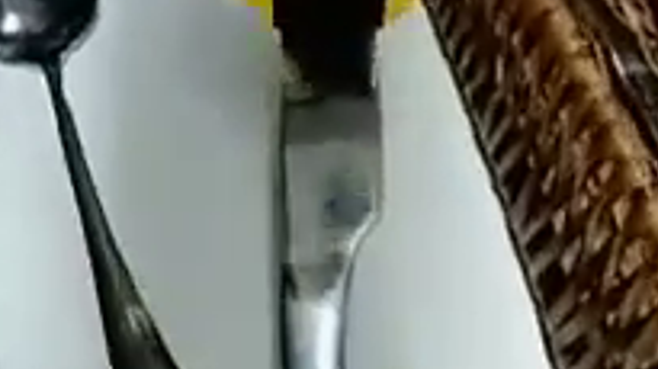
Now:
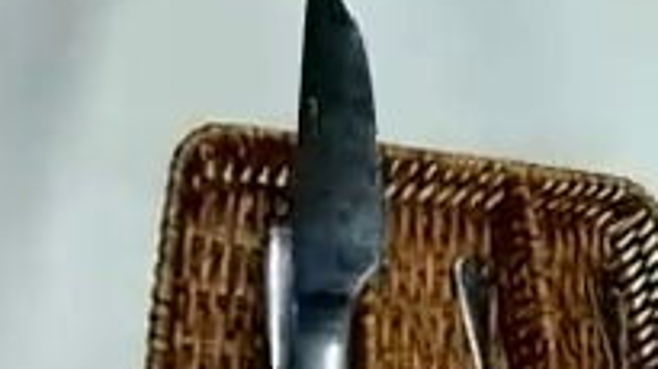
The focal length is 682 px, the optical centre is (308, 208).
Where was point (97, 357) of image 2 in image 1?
hidden
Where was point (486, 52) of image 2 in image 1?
out of view
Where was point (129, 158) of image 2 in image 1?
out of view
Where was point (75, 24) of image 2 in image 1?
out of view
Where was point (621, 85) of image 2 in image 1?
out of view
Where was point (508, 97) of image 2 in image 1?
out of view
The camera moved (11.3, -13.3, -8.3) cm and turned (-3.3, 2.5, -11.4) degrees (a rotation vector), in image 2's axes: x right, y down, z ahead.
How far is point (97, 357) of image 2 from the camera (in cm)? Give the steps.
In image 1: hidden, so can't triangulate
Depth ≈ 29.0 cm
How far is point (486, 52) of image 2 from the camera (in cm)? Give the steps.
In image 1: out of view, so can't triangulate
Depth ≈ 44.3 cm
